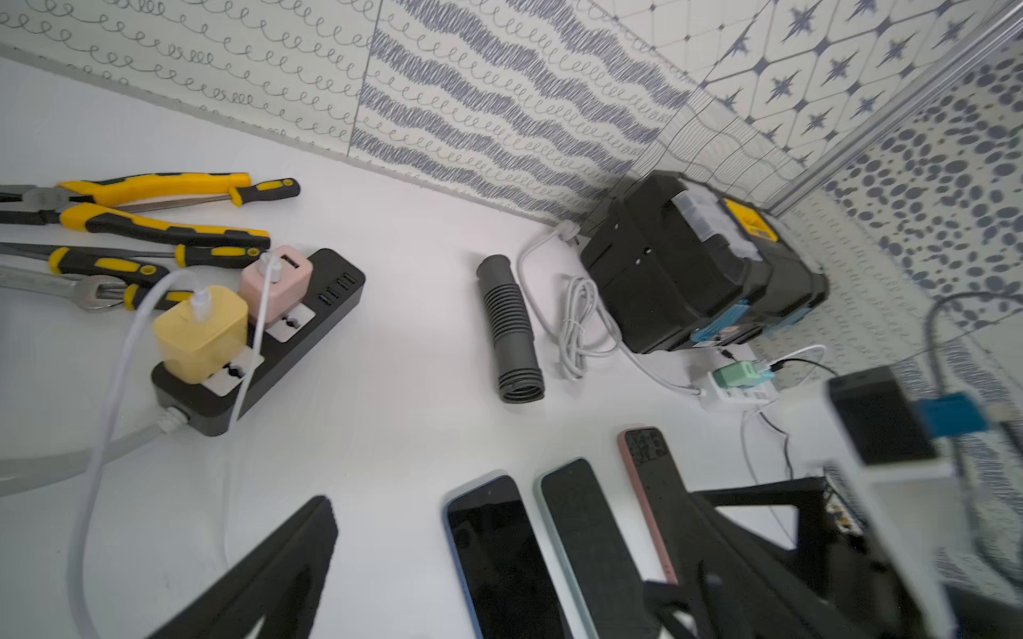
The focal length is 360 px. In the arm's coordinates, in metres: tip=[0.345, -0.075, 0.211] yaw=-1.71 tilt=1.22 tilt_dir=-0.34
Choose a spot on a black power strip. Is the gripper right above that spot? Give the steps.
Black power strip: at (332, 296)
Where the gripper would land: (363, 586)
Error right in the picture ≈ -0.073 m
Error up in the picture ≈ 0.176 m
Picture right, in the arm's axes = (cos(yaw), sin(yaw)) = (cos(-1.71), sin(-1.71)) = (-0.139, -0.990)
Picture up, in the arm's axes = (-sin(yaw), cos(yaw)) = (0.990, -0.139)
Move = error right × picture right + error up × picture up = -0.073 × (-0.139, -0.990) + 0.176 × (0.990, -0.139) = (0.184, 0.048) m
Goal = tip + move = (0.345, -0.075) + (0.184, 0.048) = (0.529, -0.027) m
Length of the move = √(0.184² + 0.048²) = 0.190 m
Lined up (within 0.02 m)? 0.190 ≥ 0.02, so no
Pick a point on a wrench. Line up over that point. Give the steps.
Wrench: at (80, 291)
Where the gripper would land: (363, 586)
Error right in the picture ≈ -0.211 m
Error up in the picture ≈ 0.135 m
Picture right, in the arm's axes = (cos(yaw), sin(yaw)) = (cos(-1.71), sin(-1.71)) = (-0.139, -0.990)
Picture up, in the arm's axes = (-sin(yaw), cos(yaw)) = (0.990, -0.139)
Move = error right × picture right + error up × picture up = -0.211 × (-0.139, -0.990) + 0.135 × (0.990, -0.139) = (0.163, 0.190) m
Goal = tip + move = (0.345, -0.075) + (0.163, 0.190) = (0.508, 0.115) m
Length of the move = √(0.163² + 0.190²) = 0.250 m
Lined up already (within 0.02 m)? 0.250 ≥ 0.02, so no
